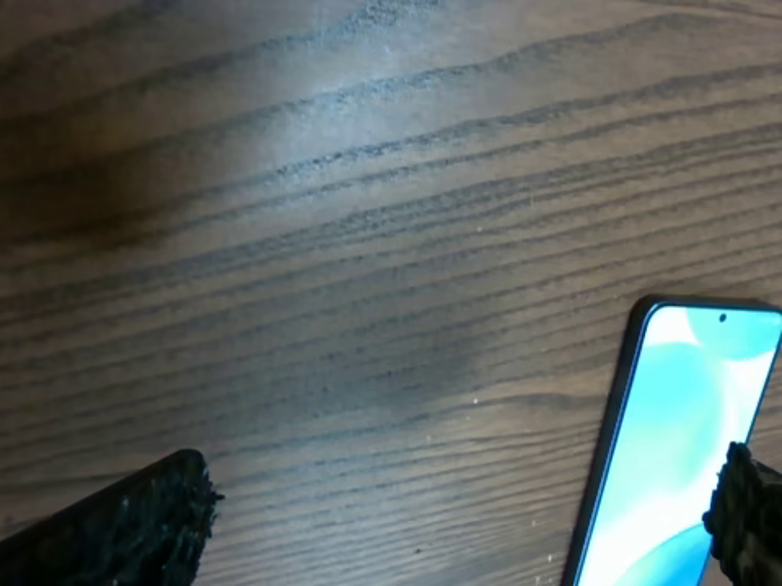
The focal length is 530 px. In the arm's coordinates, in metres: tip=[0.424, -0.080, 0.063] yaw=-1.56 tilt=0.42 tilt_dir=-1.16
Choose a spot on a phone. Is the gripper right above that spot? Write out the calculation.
Phone: pixel (702, 342)
Going straight down, the gripper lands at: (375, 342)
Error right in the picture ~ 0.123 m
Error up in the picture ~ -0.014 m
Picture right, in the arm's axes = (cos(yaw), sin(yaw)) = (cos(-1.56), sin(-1.56)) = (0.011, -1.000)
Picture up, in the arm's axes = (-sin(yaw), cos(yaw)) = (1.000, 0.011)
Move = error right * picture right + error up * picture up = 0.123 * (0.011, -1.000) + (-0.014) * (1.000, 0.011) = (-0.013, -0.123) m
New position = tip + move = (0.424, -0.080) + (-0.013, -0.123) = (0.411, -0.203) m
Distance to move = sqrt((-0.013)**2 + (-0.123)**2) = 0.124 m
Lined up (within 0.02 m)? 0.124 >= 0.02, so no
